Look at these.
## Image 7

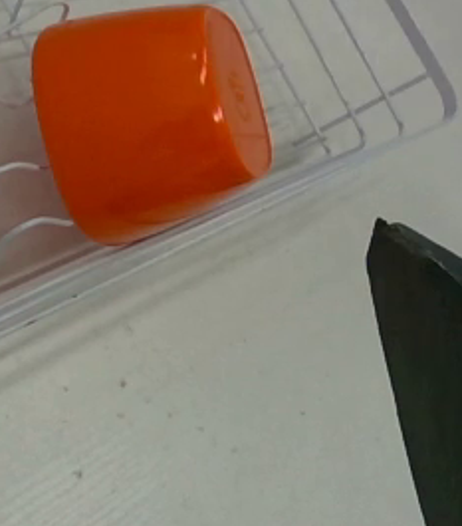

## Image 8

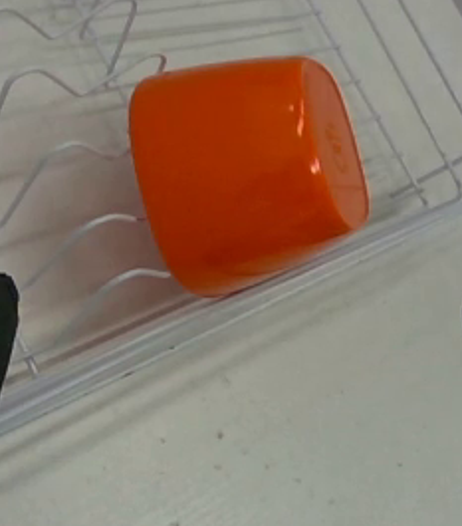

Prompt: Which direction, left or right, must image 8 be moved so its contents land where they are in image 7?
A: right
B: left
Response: B

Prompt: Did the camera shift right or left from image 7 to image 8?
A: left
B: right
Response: A

